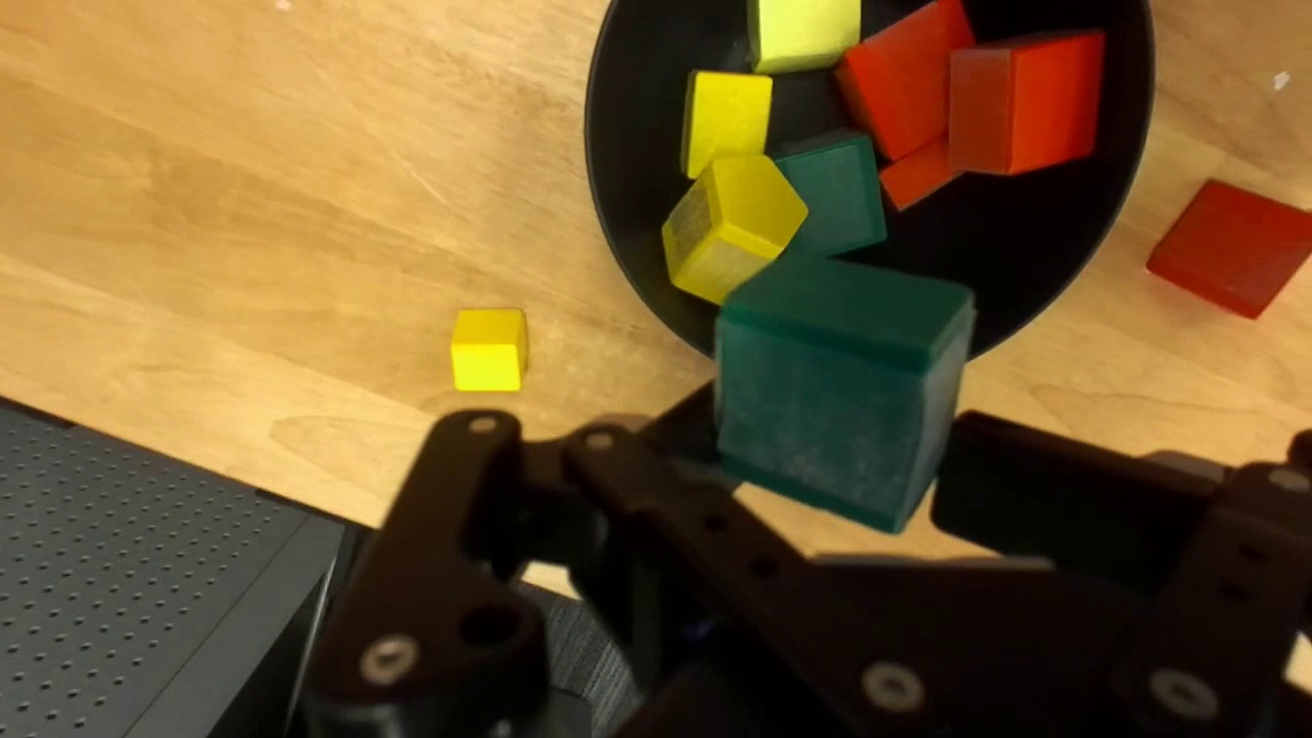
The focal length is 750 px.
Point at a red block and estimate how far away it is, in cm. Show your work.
Position in the image: (1234, 247)
Endpoints: (1207, 301), (1260, 195)
Size in the image = √((1260 − 1207)² + (301 − 195)²) = 119 px
True size ≈ 4.3 cm
Depth = focal length × true size / size in the image = 750 × 4.3 / 119 = 27.1 cm
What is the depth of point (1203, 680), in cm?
6.9
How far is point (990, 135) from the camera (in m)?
0.245
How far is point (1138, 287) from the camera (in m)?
0.319
